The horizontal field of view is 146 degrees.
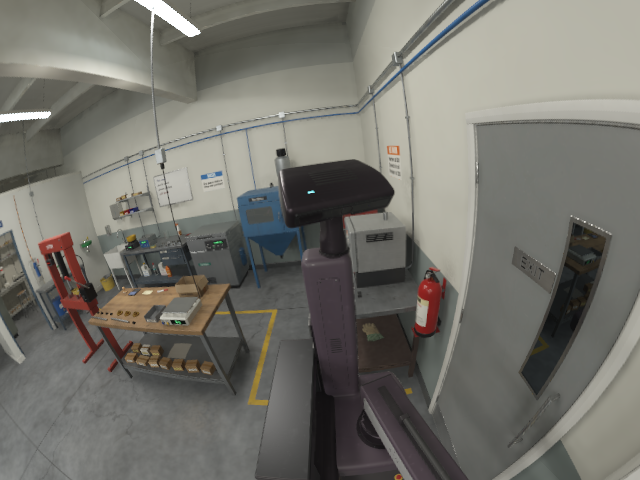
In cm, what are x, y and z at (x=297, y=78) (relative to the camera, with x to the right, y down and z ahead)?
(-34.9, -250.7, 333.1)

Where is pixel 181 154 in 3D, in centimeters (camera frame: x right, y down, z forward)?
(-241.1, -148.8, 373.7)

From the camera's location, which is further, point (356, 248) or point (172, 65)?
point (172, 65)

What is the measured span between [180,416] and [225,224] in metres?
2.956

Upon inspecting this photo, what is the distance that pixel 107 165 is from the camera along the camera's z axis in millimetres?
3737

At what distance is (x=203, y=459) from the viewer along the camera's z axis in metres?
1.267

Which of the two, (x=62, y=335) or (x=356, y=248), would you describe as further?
(x=62, y=335)

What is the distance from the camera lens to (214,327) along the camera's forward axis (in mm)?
2942

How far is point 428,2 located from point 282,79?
307.7 cm

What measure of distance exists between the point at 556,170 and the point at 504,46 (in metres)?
0.445

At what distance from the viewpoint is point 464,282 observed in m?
1.094

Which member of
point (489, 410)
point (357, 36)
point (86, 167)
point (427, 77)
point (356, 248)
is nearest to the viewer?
point (489, 410)

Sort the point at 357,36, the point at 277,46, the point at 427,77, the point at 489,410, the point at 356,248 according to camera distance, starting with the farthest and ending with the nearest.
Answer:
the point at 277,46 → the point at 357,36 → the point at 356,248 → the point at 427,77 → the point at 489,410

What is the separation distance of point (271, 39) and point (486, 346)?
4554 mm

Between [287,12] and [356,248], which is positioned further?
[287,12]

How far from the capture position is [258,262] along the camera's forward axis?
443.4cm

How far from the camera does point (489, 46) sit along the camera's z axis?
0.555 metres

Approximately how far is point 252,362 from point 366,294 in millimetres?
1459

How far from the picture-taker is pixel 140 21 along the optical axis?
1632 mm

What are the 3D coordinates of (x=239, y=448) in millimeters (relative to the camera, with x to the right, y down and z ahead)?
(-625, 1619, 1404)

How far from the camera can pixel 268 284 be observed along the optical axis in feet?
12.805

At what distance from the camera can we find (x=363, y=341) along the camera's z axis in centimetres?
219.6

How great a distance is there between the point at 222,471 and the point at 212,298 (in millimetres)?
1470
